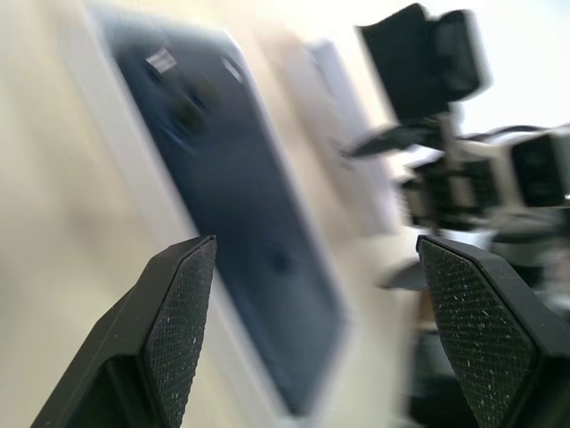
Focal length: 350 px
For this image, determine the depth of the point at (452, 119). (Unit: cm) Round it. 20
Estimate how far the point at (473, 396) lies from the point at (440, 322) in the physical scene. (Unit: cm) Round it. 2
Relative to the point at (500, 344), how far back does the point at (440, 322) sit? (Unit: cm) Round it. 3
